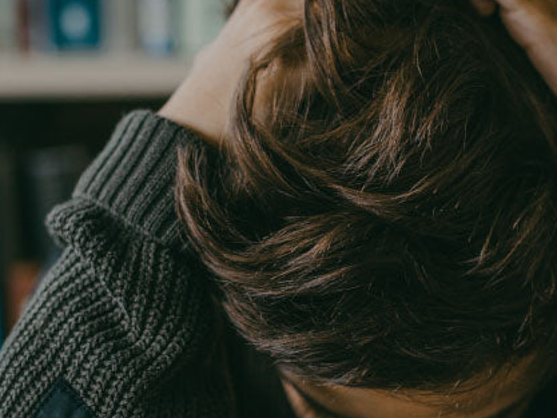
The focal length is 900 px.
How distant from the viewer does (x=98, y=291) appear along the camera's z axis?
54 cm

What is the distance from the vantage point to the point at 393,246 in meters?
0.43

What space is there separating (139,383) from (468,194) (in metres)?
0.22

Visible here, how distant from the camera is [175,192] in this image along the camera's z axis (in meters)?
0.51

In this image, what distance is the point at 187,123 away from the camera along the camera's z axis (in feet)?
1.74

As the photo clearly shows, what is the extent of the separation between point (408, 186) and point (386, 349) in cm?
8

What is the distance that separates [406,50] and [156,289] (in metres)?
0.20

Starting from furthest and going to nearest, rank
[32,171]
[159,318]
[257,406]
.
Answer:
[32,171] → [257,406] → [159,318]

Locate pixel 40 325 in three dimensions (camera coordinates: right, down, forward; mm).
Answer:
(-137, 67, 548)

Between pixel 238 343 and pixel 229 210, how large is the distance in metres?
0.22

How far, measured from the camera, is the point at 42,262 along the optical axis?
2.92 feet

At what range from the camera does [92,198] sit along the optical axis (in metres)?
0.55

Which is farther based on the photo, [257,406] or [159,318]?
[257,406]

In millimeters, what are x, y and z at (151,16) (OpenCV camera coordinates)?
(-111, -170, 803)

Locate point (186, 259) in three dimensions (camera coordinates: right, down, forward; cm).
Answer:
(-5, 3, 53)

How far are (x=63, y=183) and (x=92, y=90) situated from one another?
0.12 meters

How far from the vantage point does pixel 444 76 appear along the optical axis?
17.2 inches

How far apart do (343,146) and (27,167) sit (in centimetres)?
52

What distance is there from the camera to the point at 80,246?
53 centimetres

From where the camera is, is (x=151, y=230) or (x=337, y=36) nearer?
(x=337, y=36)

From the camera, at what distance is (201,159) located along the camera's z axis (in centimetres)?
49

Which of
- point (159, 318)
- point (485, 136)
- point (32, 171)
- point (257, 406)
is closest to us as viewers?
point (485, 136)

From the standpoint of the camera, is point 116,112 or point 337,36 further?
point 116,112
